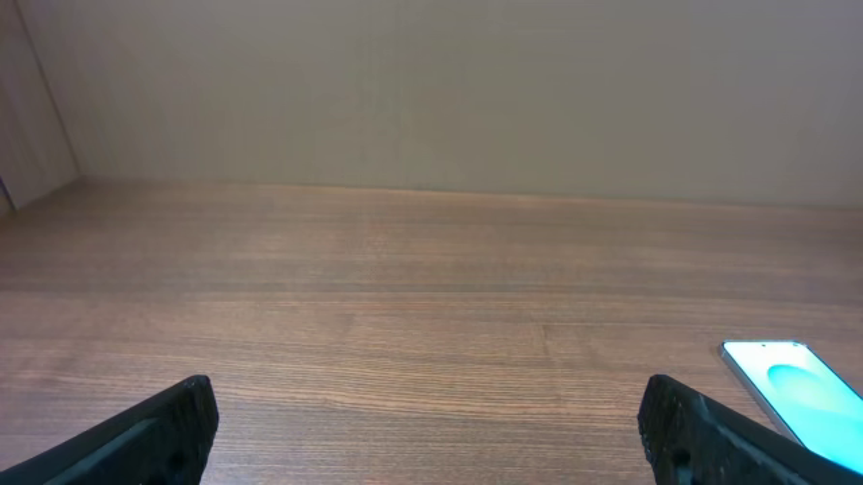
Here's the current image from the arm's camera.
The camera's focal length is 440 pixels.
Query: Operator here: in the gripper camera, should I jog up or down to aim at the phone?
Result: Head down to aim at the phone.
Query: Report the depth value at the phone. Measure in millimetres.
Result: 304 millimeters, roughly.
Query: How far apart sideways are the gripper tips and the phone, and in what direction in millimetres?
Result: It's 264 millimeters to the right.
